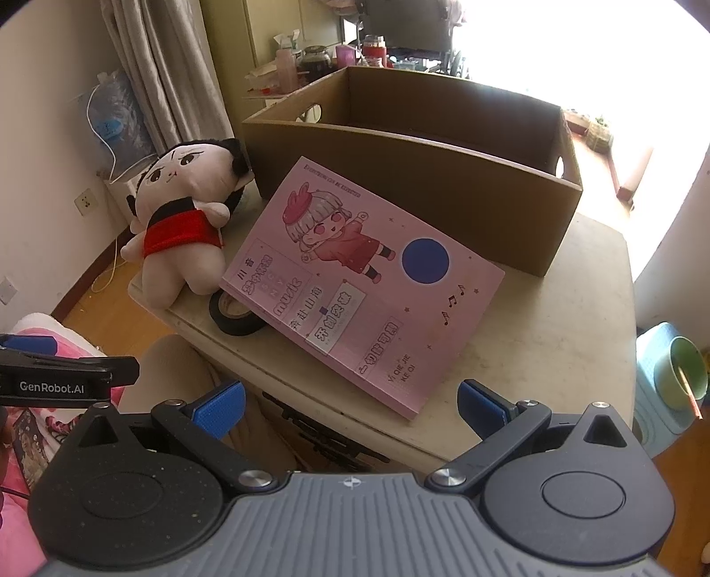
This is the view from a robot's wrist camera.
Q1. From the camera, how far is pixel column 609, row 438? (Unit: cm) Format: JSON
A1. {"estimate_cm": 6.6}

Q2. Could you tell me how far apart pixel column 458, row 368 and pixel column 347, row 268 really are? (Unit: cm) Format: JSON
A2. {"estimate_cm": 11.4}

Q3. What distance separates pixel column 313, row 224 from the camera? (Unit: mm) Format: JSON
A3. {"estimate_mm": 236}

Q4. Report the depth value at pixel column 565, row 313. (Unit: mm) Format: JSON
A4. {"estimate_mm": 275}

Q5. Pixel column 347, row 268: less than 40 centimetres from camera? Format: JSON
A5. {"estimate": true}

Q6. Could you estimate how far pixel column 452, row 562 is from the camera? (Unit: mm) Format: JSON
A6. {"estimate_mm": 36}

